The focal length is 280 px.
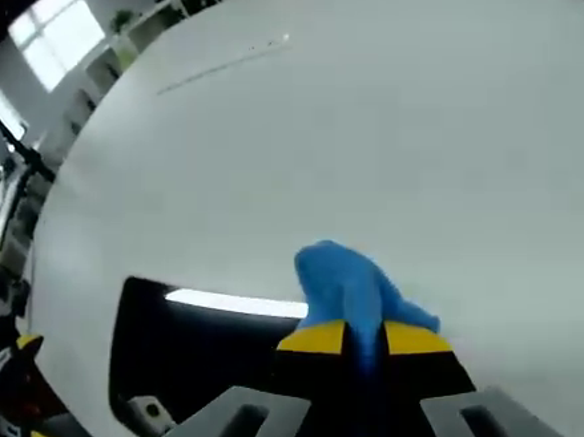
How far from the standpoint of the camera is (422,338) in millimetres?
85

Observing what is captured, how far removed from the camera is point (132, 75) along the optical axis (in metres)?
0.719

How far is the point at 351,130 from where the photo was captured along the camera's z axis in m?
0.242

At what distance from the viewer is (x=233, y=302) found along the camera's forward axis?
0.667ft

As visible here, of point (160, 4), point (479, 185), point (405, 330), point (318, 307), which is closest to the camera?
point (405, 330)

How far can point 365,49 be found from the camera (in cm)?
30.2

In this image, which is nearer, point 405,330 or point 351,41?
point 405,330

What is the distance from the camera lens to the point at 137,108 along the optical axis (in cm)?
50.4

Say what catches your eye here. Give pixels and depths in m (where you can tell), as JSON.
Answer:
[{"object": "mirror", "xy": [196, 351]}, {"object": "white counter", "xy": [442, 112], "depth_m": 0.214}, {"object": "blue cloth", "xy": [342, 284], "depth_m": 0.116}]

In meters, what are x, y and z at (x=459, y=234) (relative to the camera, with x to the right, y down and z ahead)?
(0.111, 0.013, 0.164)

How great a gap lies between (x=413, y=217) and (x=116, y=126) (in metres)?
0.618

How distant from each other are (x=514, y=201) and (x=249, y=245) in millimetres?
208

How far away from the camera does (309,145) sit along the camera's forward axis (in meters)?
0.253

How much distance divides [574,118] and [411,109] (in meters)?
0.175

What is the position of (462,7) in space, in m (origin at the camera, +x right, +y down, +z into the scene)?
(0.257, -0.346, 0.293)

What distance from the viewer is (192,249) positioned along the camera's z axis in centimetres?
25.0

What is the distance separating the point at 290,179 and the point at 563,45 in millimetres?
420

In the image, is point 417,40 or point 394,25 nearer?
point 417,40
